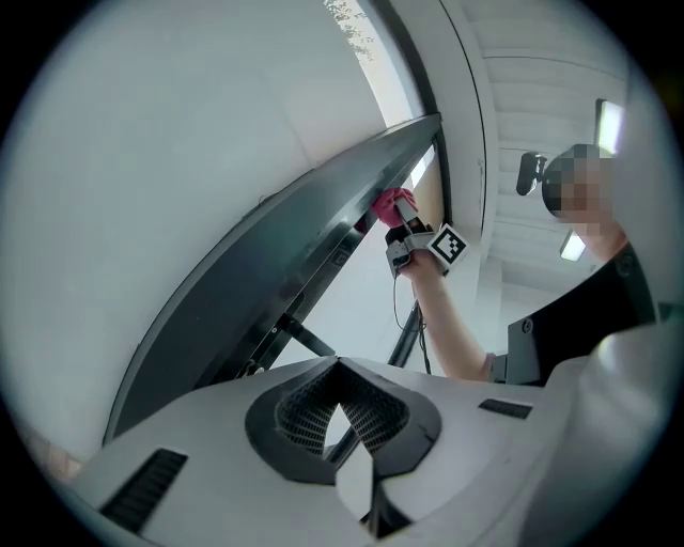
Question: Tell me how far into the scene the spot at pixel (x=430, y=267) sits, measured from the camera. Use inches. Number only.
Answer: 11.8

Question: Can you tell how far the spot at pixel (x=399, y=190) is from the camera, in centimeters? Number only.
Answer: 34.8

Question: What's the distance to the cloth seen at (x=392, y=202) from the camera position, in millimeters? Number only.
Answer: 342

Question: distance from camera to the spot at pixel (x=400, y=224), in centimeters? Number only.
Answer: 35.4

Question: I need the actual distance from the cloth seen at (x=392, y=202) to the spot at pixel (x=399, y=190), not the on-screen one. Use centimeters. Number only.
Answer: 4.0

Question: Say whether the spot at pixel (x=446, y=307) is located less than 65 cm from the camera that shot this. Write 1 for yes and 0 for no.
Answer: 1

